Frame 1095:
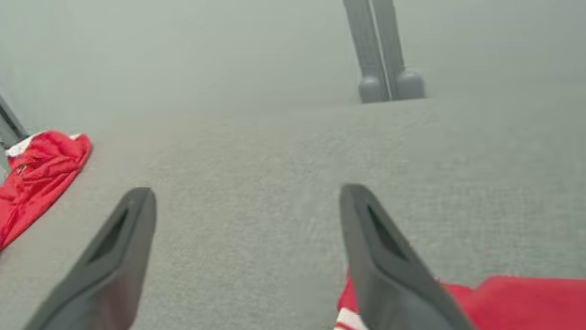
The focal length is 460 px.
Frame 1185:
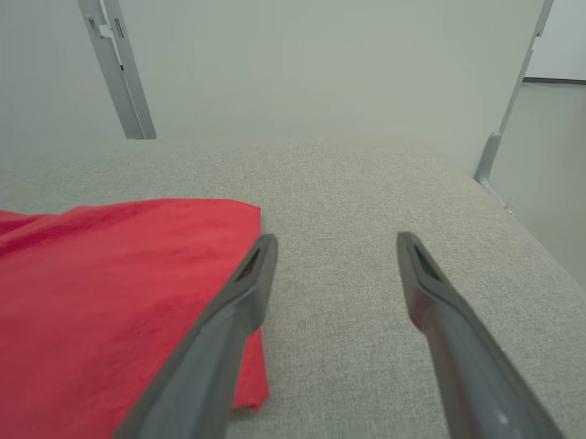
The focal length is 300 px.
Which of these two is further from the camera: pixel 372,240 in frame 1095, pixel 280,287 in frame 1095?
pixel 280,287 in frame 1095
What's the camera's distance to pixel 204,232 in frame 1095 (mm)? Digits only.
400
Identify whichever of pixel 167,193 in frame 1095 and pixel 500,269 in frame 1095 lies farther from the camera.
pixel 167,193 in frame 1095
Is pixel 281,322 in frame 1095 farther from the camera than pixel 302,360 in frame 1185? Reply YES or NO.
YES
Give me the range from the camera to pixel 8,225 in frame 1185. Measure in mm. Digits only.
240
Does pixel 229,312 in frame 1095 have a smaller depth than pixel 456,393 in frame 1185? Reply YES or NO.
NO
